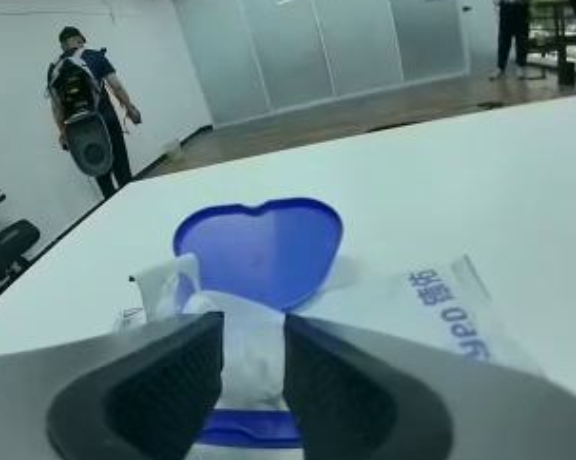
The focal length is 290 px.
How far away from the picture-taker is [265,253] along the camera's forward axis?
7.01 inches

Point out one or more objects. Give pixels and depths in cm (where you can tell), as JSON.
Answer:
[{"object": "lid", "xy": [253, 248], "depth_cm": 17.9}, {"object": "white wipe", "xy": [253, 369]}]

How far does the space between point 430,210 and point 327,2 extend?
440.3cm

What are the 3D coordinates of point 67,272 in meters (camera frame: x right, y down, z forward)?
(-0.245, 0.057, 0.272)

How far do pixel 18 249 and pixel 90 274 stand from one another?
5.467 ft

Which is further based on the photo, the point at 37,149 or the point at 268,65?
the point at 268,65

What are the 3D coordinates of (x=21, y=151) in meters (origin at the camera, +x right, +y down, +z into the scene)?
(-2.178, -0.570, 1.718)

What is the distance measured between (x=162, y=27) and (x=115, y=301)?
15.609 ft

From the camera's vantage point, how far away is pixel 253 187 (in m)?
0.352

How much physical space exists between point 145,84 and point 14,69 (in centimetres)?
174.3

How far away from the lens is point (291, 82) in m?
4.022

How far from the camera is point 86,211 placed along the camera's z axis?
2335 millimetres

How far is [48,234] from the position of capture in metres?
1.960

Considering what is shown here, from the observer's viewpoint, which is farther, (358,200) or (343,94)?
(343,94)

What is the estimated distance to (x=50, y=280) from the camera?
10.38 inches

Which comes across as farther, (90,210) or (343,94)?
(343,94)

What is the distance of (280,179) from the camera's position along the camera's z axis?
35.4 centimetres

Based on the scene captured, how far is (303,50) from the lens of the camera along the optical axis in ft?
12.201
